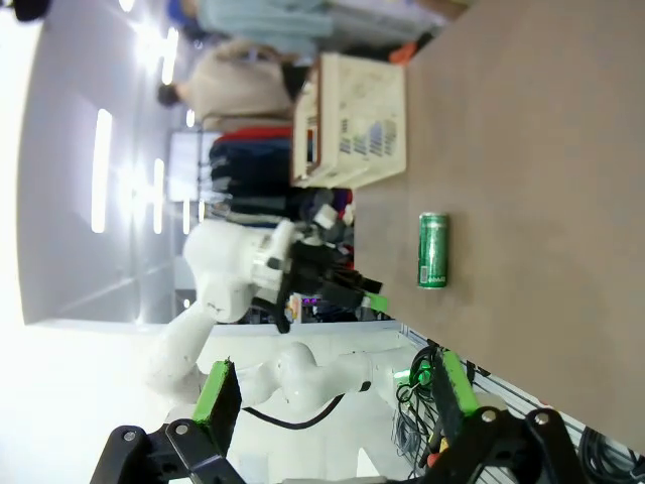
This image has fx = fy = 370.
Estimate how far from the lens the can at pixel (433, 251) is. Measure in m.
0.605 metres.
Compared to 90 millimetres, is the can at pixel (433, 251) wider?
No.
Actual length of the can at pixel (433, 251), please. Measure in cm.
12.7 centimetres.
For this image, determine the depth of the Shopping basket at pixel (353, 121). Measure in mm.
731 millimetres.
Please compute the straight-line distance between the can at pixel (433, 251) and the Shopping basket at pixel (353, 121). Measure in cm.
32.3 centimetres.
